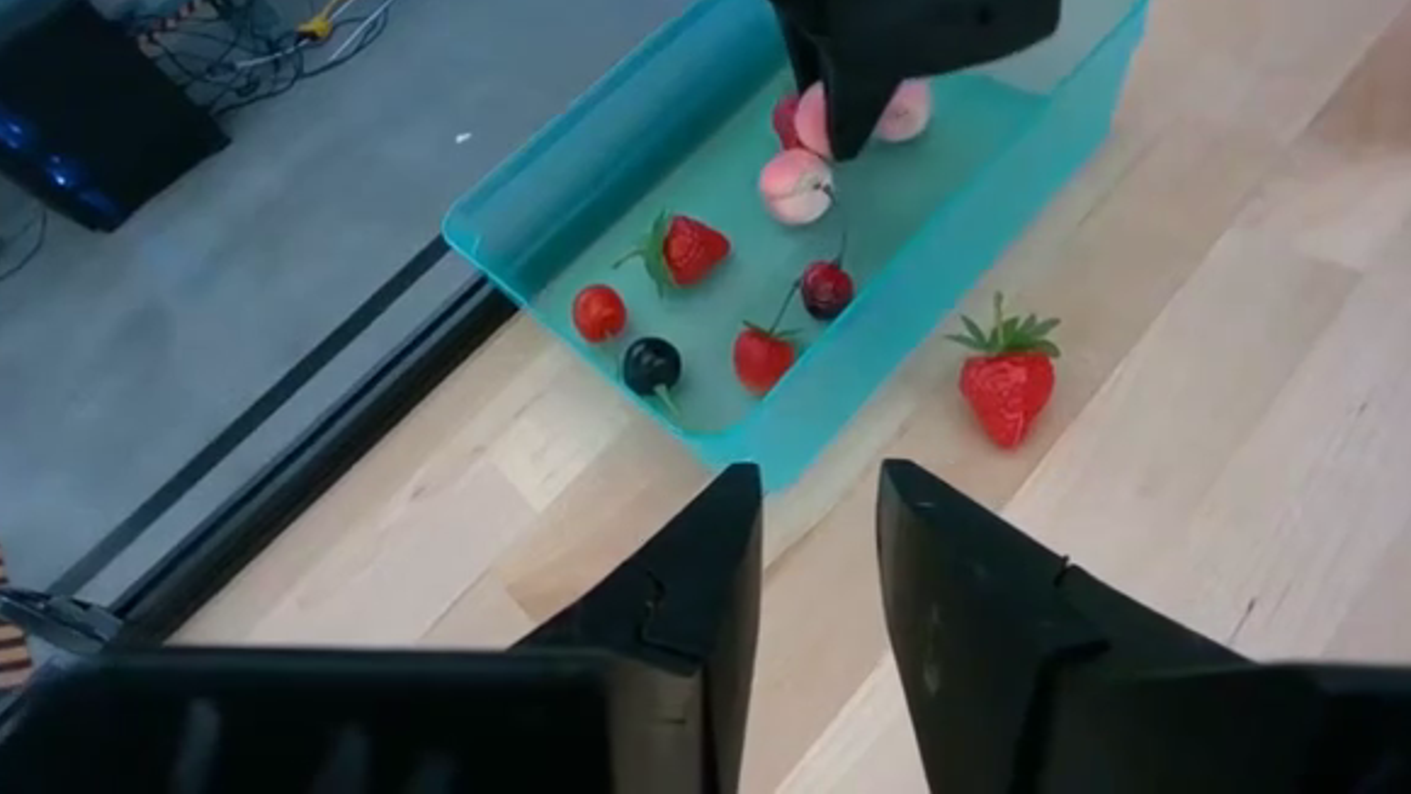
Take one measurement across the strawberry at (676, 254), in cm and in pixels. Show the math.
Real size ≈ 3.4 cm
Endpoints: (655, 279), (704, 223)
Apparent size = √((704 - 655)² + (279 - 223)²) = 74 px
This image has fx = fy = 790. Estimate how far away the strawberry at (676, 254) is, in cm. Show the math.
Depth = focal length · real size / apparent size = 790 · 3.4 / 74 = 36.3 cm
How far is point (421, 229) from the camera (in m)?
1.84
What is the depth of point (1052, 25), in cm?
23.7
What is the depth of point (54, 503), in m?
1.69
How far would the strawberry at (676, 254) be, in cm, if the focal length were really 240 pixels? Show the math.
Depth = focal length · real size / apparent size = 240 · 3.4 / 74 = 11.0 cm
